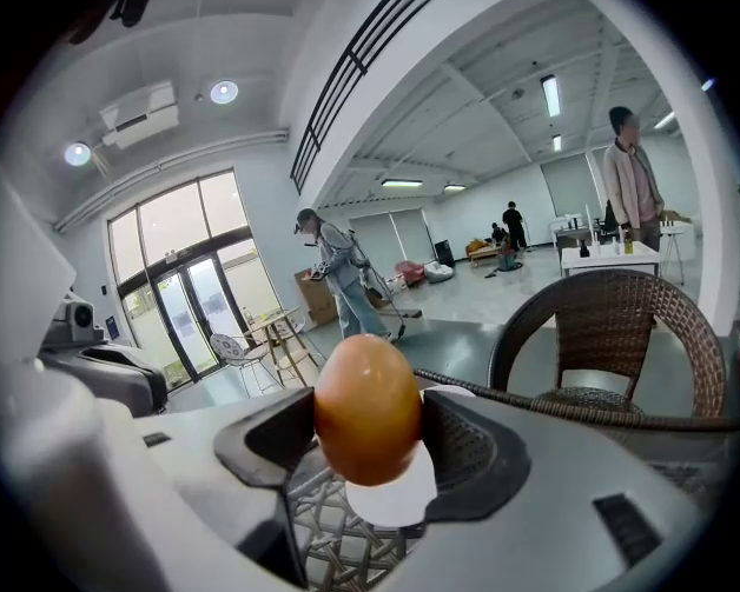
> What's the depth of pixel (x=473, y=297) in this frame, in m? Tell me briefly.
Relative to the camera, pixel (x=473, y=297) sits at a depth of 2.807 metres.
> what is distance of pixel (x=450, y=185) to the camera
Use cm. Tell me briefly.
The depth of pixel (x=450, y=185) is 422.5 centimetres.
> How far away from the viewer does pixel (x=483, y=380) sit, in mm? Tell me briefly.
Pixel (x=483, y=380) has a depth from the camera of 869 millimetres.
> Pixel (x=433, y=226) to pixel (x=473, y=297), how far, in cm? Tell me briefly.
The distance of pixel (x=433, y=226) from pixel (x=473, y=297) is about 398.2 centimetres.
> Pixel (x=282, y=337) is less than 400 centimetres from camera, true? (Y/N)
Y
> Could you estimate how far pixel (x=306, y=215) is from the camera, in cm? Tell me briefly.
The distance from the camera to pixel (x=306, y=215) is 153.5 centimetres.
